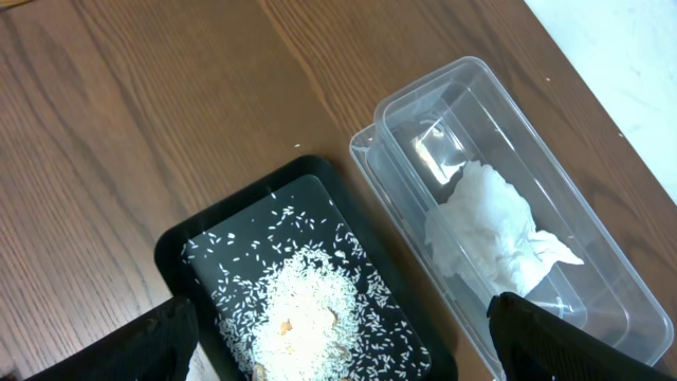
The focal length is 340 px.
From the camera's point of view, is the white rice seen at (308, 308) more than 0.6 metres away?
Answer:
no
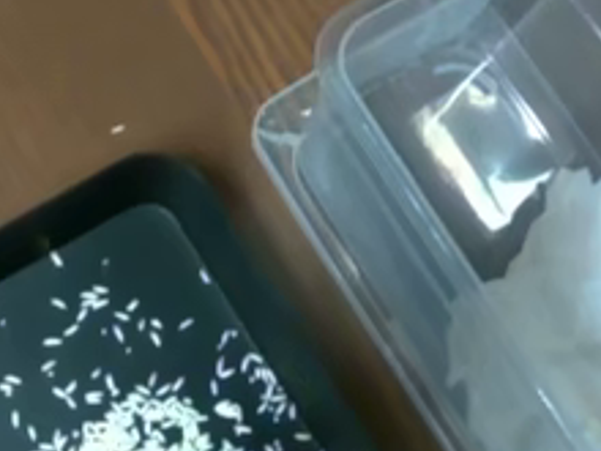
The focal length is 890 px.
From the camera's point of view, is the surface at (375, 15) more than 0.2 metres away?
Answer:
yes
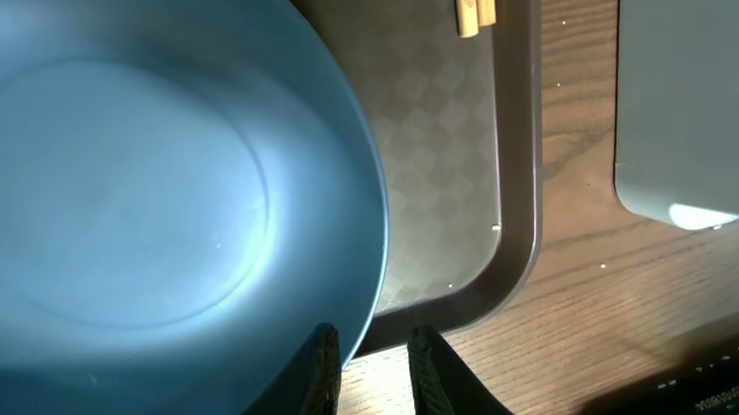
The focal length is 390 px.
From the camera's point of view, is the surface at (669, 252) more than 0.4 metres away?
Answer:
no
